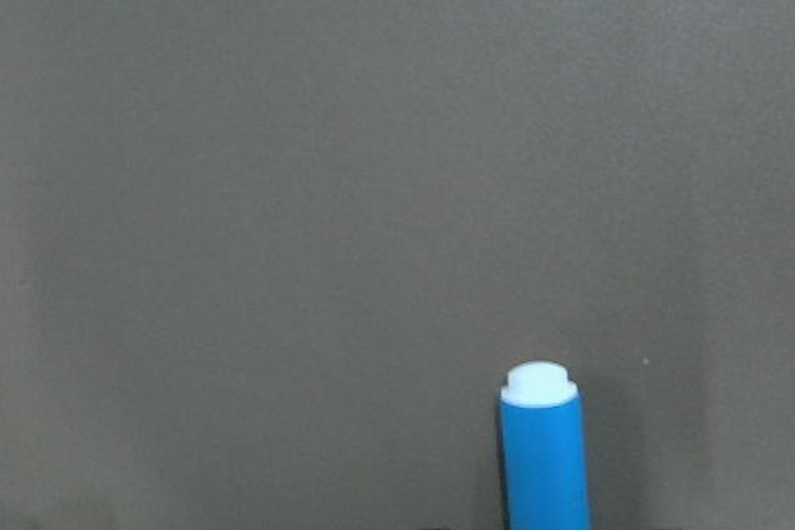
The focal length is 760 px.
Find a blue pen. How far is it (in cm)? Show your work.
Position in the image: (543, 448)
Edge pixels: (505, 461), (584, 456)
Size in the image = sqrt((584 - 505)^2 + (461 - 456)^2) = 79 px
Real size ≈ 1.5 cm
Depth = focal length * real size / size in the image = 760 * 1.5 / 79 = 14.4 cm
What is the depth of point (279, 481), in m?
0.158
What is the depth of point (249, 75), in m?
0.165
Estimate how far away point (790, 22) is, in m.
0.163
